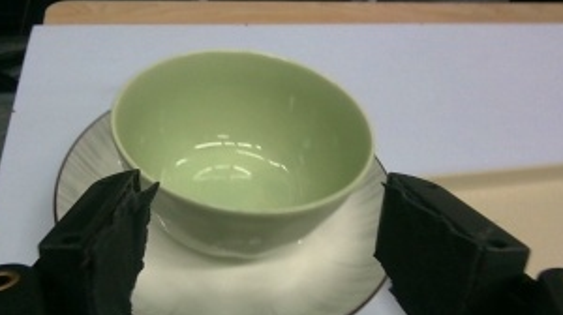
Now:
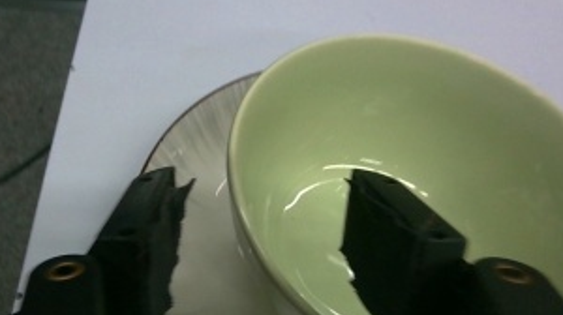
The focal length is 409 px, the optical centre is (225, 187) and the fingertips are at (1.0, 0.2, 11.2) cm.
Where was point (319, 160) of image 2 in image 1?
[187, 140]
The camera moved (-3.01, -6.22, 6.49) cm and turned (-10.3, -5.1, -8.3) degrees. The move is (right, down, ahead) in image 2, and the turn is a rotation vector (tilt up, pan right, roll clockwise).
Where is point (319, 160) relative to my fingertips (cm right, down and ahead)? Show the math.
In image 1: (187, 140)
Lens distortion: small
Without the rotation = (187, 140) rotated by (10.3, 5.1, 8.3) degrees = (236, 61)
Disparity in y = 61 - 160 = -99 px
Pixels from centre = 61 - 187 = -126 px
Depth = (focal length * move down - pixels from centre * move ahead) / disparity = (409 * (-6.22) - (-126) * 6.49) / (-99) = (-2543.98 - (-817.74)) / (-99) = -1726.24 / (-99) = 17.4 cm
Right of the camera = (x - centre x) * depth / focal length = (319 - 225) * 17.4 / 409 = 4.0 cm
Down from the camera = (y - centre y) * depth / focal length = (160 - 187) * 17.4 / 409 = -1.1 cm
From the fingertips = (right, down, depth) - fingertips = (4.0, -1.1, 17.4) - (1.0, 0.2, 11.2) = (3.0, -1.3, 6.2) cm
Would closing now pinch that exact spot? no
